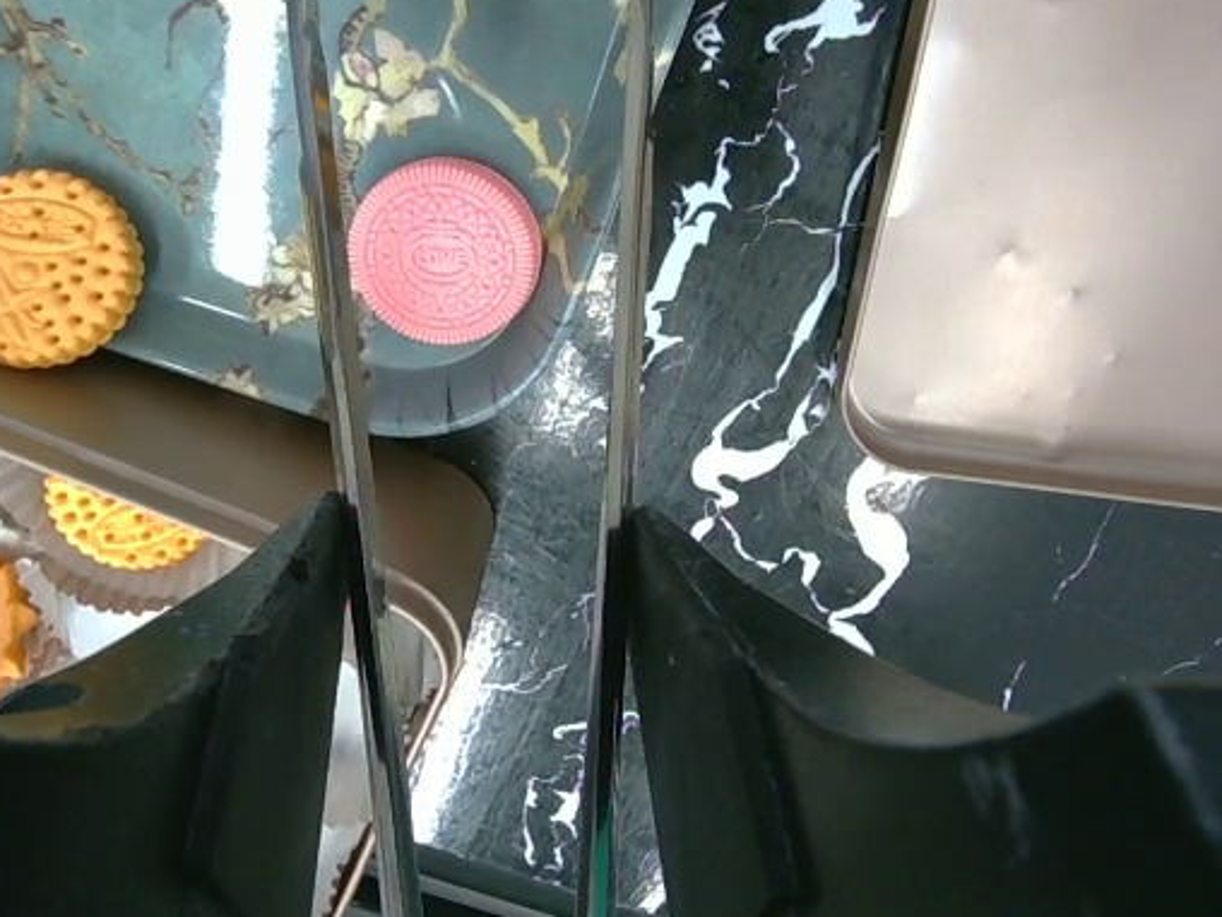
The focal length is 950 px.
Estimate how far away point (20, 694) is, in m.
0.076
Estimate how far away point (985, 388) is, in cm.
22.6
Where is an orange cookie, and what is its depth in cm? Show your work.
Location: (34, 261)
Edges: (33, 172), (33, 367)
Size in the image = 367 - 172 = 195 px
Actual size: about 4.6 cm
Distance from the camera = focal length * actual size / size in the image = 950 * 4.6 / 195 = 22.4 cm
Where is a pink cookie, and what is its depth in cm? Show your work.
Location: (446, 249)
Edges: (379, 183), (512, 316)
Size in the image = sqrt((512 - 379)^2 + (316 - 183)^2) = 188 px
Actual size: about 4.3 cm
Distance from the camera = focal length * actual size / size in the image = 950 * 4.3 / 188 = 21.7 cm
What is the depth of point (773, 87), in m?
0.204
